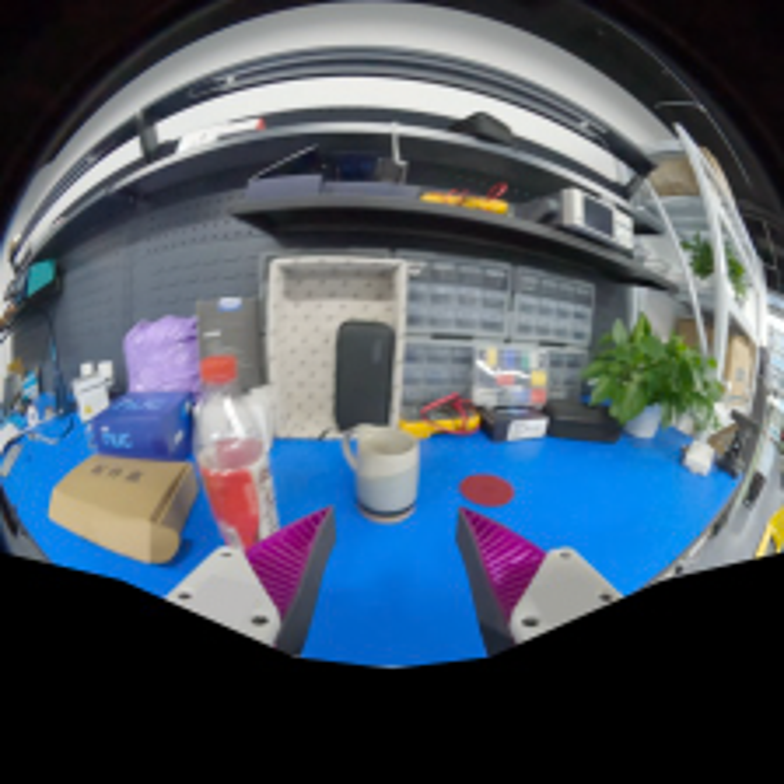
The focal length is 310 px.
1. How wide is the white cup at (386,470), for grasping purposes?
7.8 cm
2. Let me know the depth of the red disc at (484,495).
43.8 cm
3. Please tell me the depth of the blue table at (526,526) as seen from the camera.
36.3 cm
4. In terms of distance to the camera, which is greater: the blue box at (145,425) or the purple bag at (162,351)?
The purple bag
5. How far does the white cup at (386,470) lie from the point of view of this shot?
35.4 cm
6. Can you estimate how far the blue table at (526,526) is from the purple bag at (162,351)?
74.3 cm
